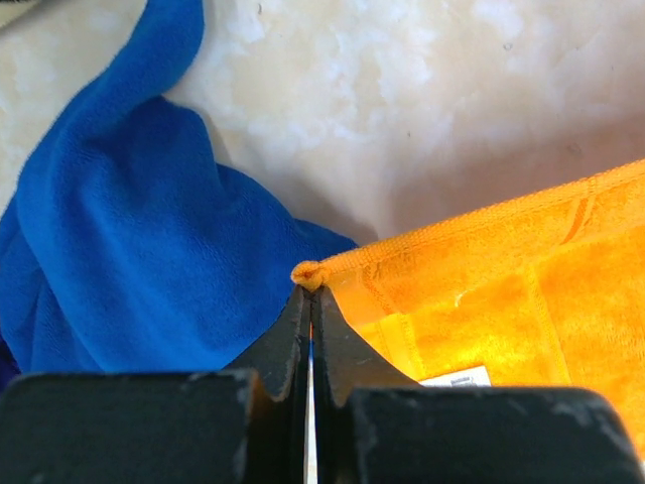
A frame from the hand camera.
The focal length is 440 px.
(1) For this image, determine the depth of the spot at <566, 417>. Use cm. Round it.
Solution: 3 cm
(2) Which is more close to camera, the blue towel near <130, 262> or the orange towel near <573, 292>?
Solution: the blue towel
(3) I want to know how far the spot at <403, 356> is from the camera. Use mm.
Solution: 234 mm
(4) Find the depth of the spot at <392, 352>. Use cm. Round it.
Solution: 23 cm
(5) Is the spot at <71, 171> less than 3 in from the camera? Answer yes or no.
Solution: no
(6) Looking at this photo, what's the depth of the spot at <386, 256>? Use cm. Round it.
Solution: 15 cm
